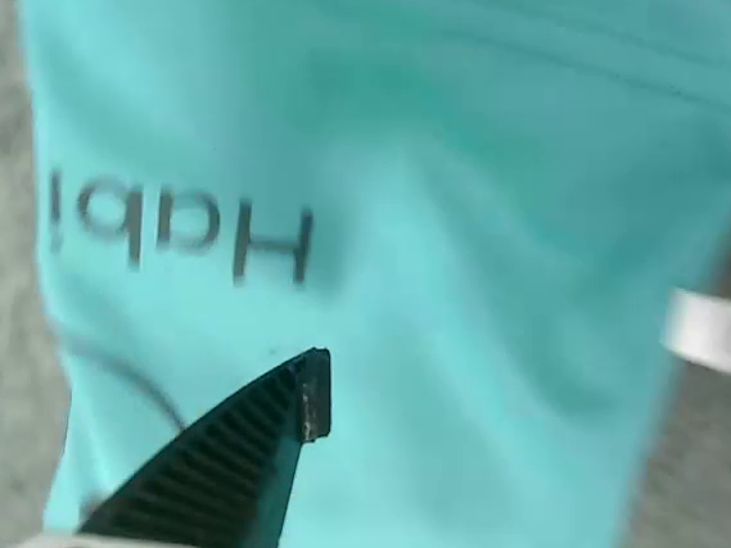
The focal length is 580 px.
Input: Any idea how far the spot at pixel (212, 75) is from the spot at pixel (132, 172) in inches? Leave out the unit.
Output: 1.2
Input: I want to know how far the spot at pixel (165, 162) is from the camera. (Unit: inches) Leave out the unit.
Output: 5.5
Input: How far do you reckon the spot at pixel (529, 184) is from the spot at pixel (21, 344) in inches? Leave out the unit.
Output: 5.8
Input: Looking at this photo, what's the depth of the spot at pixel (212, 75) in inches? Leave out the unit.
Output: 5.4
